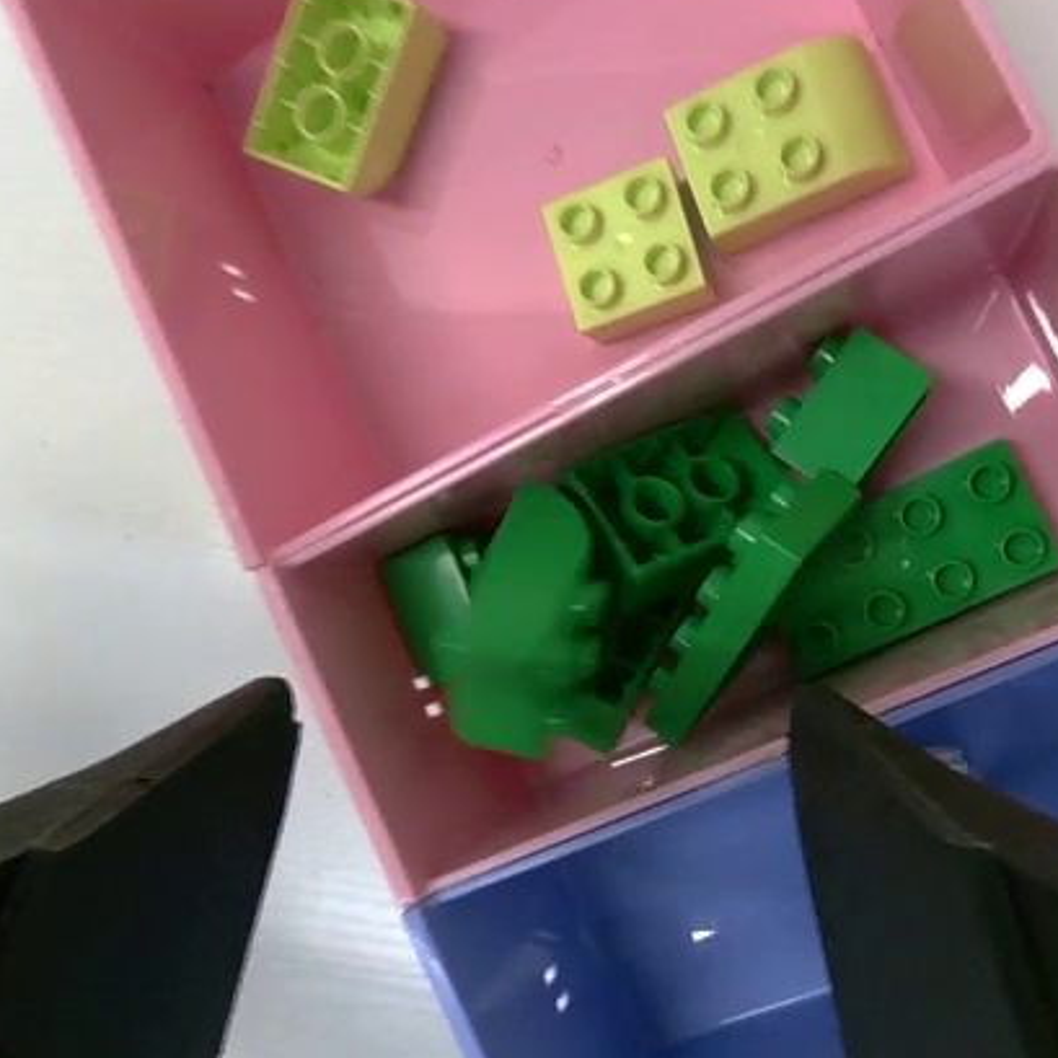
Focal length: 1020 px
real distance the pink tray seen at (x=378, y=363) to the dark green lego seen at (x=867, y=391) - 13.0 cm
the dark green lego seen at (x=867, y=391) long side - 3.1 cm
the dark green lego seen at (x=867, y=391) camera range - 20.9 cm
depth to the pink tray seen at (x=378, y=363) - 27.0 cm
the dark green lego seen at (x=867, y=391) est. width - 2.0 cm
